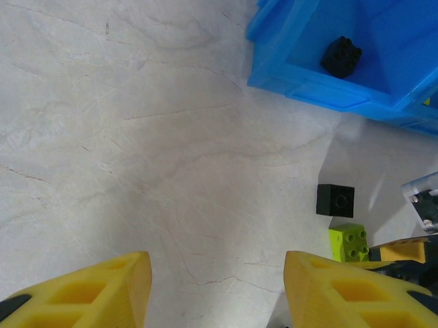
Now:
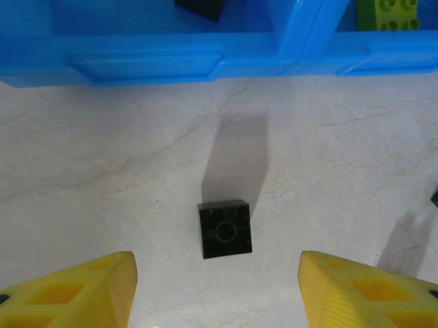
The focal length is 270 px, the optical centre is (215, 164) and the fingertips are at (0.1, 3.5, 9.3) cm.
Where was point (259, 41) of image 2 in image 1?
[386, 97]
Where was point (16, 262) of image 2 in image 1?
[206, 198]
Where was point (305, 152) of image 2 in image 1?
[374, 168]
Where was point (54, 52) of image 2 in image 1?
[301, 75]
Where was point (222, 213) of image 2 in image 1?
[341, 190]
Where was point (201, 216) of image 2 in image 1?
[329, 189]
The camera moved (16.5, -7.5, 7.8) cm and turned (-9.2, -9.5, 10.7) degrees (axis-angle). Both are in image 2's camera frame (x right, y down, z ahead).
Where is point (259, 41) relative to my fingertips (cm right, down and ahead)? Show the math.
Same point in image 1: (386, 97)
Lens distortion: small
With the camera's turn undone = (386, 97) rotated by (9.2, 9.5, -10.7) degrees = (448, -7)
Shift in x = 448 - 259 = 189 px
Pixels from centre = 448 - 215 = 233 px
Depth = (focal length × move right - pixels from centre × move ahead) / shift = (270 × 16.5 - 233 × 7.8) / 189 = (4455 - 1817.4) / 189 = 2637.6 / 189 = 14.0 cm
Right of the camera = (x - centre x) × depth / focal length = (259 - 215) × 14.0 / 270 = 2.3 cm
Down from the camera = (y - centre y) × depth / focal length = (41 - 164) × 14.0 / 270 = -6.4 cm
From the fingertips = (right, down, depth) - fingertips = (2.3, -6.4, 14.0) - (0.1, 3.5, 9.3) = (2.2, -9.9, 4.7) cm
If I closed now, would that point be between the fingertips? no
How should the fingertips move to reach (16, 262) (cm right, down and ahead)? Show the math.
Same point in image 1: (206, 198)
Lens distortion: small
With the camera's turn undone = (206, 198) rotated by (9.2, 9.5, -10.7) degrees = (253, 152)
Shift in x = 253 - 16 = 237 px
Pixels from centre = 253 - 215 = 38 px
Depth = (focal length × move right - pixels from centre × move ahead) / shift = (270 × 16.5 - 38 × 7.8) / 237 = (4455 - 296.4) / 237 = 4158.6 / 237 = 17.5 cm
Right of the camera ≈ -13.0 cm
Down from the camera ≈ 6.5 cm
From the fingertips = (right, down, depth) - fingertips = (-13.0, 6.5, 17.5) - (0.1, 3.5, 9.3) = (-13.1, 3.0, 8.2) cm
If I closed now, would that point be between the fingertips? no
